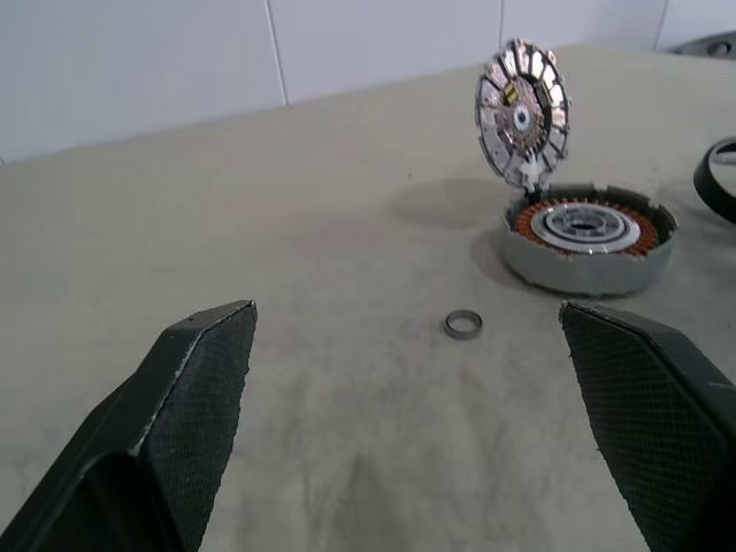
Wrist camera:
(1) Farther one, the spot at pixel (472, 265) or the spot at pixel (232, 324)? Answer in JSON.
Solution: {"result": "spot at pixel (472, 265)"}
(2) Please tell me the depth of the spot at pixel (386, 193) as seen from the camera. [centimetres] Answer in JSON.
Solution: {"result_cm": 36.0}
(3) How far off is the spot at pixel (418, 182) from whoever took this picture, in centimetres? Answer in JSON.
Solution: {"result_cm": 37.2}
(4) From where this photo was taken, how far away is the spot at pixel (497, 450), in centimetres? Answer in JSON.
Solution: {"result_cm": 16.5}
(5) 69 centimeters — is the spot at pixel (658, 166) closer than that to the camera? Answer in JSON.
Solution: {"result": true}
(6) Depth reading at the spot at pixel (454, 407), in centimetres? Answer in JSON.
Solution: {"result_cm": 18.3}
